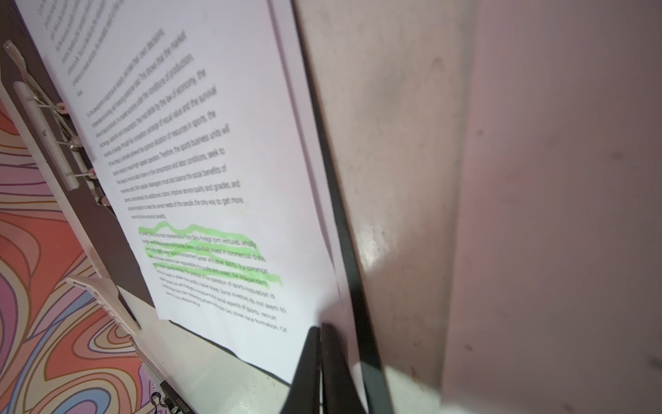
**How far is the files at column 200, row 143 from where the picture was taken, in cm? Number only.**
9.8

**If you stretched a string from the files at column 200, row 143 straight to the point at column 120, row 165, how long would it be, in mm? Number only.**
114

